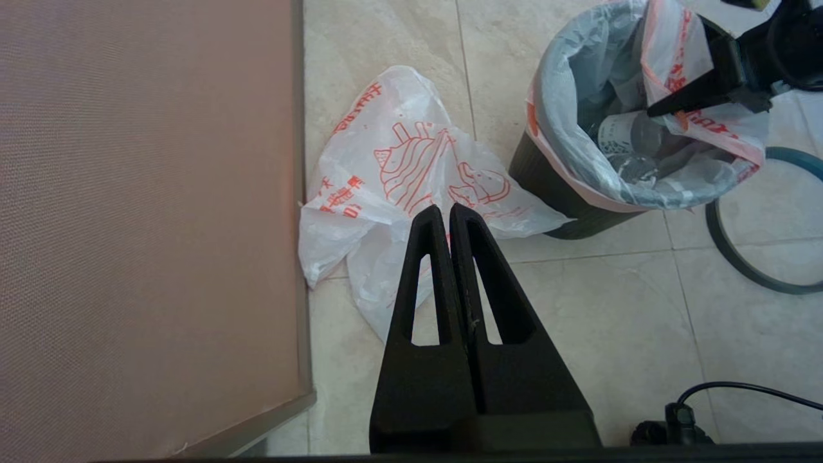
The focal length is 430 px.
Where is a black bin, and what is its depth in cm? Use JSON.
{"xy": [546, 189], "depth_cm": 56.5}
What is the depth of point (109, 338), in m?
0.271
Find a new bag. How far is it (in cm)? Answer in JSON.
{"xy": [398, 173], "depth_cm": 66.1}
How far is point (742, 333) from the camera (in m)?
0.667
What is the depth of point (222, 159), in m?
0.430
